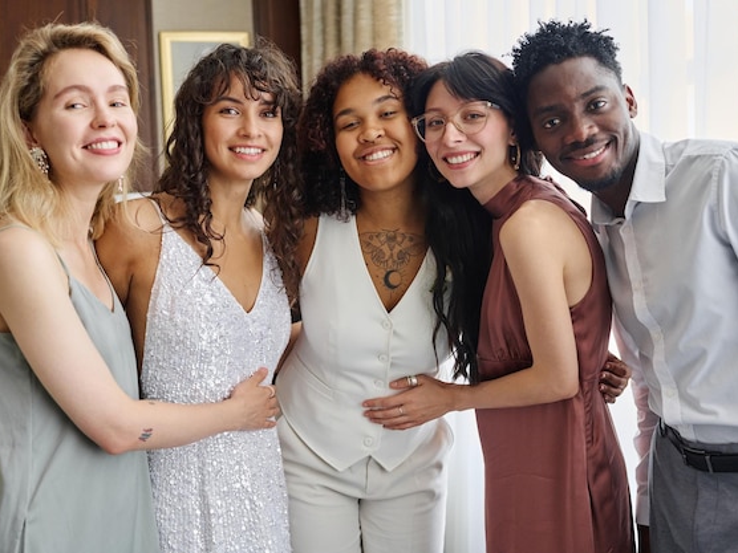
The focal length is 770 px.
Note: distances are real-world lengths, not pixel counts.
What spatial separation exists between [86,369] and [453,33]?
2.08 meters

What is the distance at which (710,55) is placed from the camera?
1.76m

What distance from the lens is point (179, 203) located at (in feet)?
5.52

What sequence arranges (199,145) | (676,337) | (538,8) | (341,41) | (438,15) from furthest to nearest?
(341,41), (438,15), (538,8), (199,145), (676,337)

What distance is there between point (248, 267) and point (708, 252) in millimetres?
949

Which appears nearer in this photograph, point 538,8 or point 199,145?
point 199,145

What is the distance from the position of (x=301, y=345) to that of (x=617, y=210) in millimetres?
842

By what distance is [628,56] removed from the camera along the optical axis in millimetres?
2012

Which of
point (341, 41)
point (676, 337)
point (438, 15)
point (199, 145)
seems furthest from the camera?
point (341, 41)

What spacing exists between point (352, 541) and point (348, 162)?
3.07ft

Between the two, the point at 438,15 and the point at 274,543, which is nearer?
the point at 274,543

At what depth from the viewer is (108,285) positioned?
4.86 feet

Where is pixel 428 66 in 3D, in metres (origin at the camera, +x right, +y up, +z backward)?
(0.15, 0.52, -1.93)

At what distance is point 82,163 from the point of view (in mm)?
1398

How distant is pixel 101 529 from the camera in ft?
4.53

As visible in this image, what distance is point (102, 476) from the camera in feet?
4.58

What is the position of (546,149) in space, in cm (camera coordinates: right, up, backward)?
(35, 25, -153)

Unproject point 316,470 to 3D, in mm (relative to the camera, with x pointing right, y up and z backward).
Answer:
(-128, -472, -1880)

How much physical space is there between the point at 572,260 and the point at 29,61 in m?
1.11

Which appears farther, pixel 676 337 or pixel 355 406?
pixel 355 406

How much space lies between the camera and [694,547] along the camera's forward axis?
143 centimetres

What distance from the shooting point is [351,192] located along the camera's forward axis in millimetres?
1974

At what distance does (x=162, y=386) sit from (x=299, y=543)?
1.91 feet
